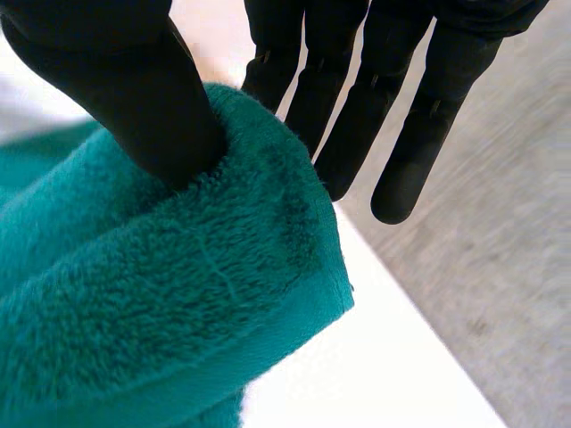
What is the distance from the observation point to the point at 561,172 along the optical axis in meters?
0.525

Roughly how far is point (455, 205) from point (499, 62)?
249mm

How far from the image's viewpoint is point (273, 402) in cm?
33.7

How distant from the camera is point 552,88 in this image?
1.758 ft

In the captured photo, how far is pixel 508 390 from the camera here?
0.570 metres

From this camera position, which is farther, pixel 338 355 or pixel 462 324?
pixel 462 324

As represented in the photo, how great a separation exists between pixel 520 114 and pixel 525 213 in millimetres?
160

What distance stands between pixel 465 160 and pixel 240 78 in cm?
58.9

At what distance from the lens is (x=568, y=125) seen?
1.711 feet

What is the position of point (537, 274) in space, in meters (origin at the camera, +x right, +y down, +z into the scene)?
(0.400, 0.099, 0.546)

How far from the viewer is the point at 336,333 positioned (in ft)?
1.525

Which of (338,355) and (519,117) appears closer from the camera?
(338,355)

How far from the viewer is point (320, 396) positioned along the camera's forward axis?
14.72 inches

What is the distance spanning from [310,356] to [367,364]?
0.097m

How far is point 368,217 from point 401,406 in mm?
380

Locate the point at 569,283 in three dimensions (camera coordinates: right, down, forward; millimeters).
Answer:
(428, 107, 519)

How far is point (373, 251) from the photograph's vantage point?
2.387 feet

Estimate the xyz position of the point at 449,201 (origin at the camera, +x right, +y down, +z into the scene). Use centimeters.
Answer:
(30.2, -1.7, 63.3)

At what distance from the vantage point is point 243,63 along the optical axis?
892mm

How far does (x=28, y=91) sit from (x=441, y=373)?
2.347 ft

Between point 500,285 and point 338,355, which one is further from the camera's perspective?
point 500,285
